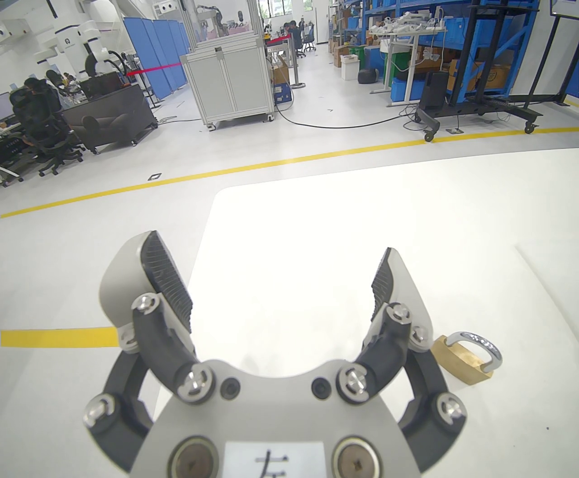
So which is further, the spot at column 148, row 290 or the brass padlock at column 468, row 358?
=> The brass padlock at column 468, row 358 is farther.
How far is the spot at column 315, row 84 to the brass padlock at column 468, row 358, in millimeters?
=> Approximately 4925 mm.
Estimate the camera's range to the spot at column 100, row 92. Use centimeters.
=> Approximately 273.7 cm.
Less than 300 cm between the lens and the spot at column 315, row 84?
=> no
